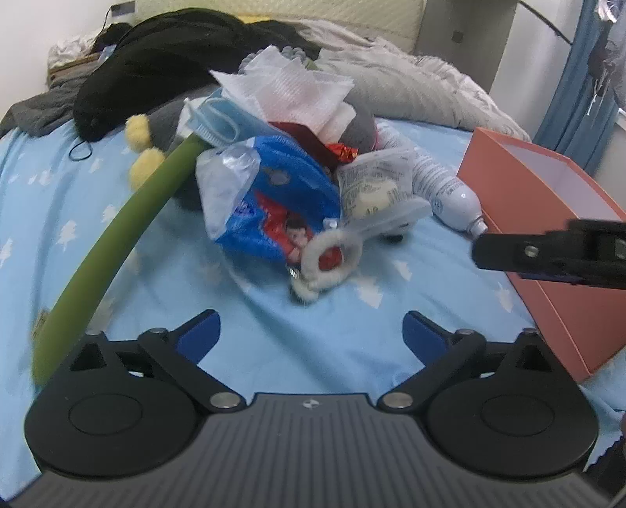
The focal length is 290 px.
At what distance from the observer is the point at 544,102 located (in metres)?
1.54

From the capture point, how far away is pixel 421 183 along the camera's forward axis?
370 mm

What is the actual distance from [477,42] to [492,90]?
402mm

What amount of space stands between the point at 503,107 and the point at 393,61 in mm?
1369

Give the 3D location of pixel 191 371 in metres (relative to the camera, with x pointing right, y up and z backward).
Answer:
(-0.033, -0.034, -0.069)

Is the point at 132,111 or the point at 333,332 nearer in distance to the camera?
the point at 333,332

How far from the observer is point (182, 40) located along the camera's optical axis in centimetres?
37.6

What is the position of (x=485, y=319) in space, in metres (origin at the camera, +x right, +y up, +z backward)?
(0.174, -0.075, -0.253)

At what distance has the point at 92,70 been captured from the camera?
0.61 meters

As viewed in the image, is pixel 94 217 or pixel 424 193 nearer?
pixel 94 217

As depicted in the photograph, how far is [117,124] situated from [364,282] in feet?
1.63

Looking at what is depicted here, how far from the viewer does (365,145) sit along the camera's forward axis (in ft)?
1.17

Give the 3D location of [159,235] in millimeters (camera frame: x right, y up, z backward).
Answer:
(-154, 10, -266)

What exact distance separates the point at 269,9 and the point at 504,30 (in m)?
1.48

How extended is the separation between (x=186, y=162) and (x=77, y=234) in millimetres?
167

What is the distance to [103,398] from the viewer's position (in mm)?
49

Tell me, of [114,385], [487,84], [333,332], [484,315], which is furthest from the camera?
[487,84]

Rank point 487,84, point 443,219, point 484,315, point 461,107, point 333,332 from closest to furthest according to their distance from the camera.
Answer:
point 333,332 < point 484,315 < point 443,219 < point 461,107 < point 487,84

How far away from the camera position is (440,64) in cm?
103.9

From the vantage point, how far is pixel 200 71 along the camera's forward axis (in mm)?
425

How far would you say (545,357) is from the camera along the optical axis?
66 mm

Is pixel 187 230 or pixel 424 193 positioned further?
pixel 424 193

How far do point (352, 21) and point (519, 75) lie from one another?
47.17 inches
